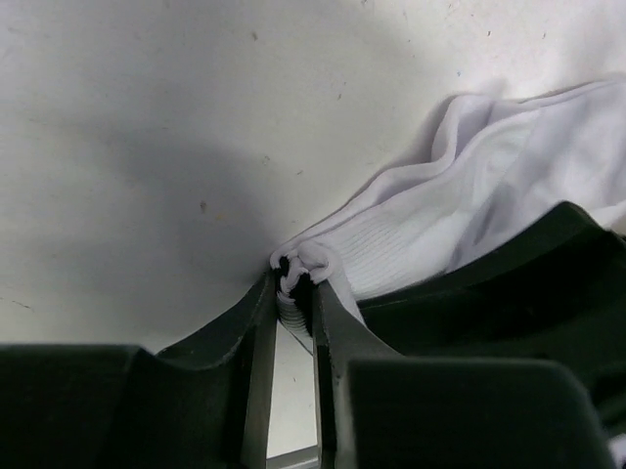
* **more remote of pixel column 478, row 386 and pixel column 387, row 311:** pixel column 387, row 311
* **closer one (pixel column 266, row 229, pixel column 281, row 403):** pixel column 266, row 229
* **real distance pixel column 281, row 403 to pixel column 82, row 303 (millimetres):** 134
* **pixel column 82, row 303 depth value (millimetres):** 117
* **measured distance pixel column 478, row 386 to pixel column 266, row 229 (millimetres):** 111
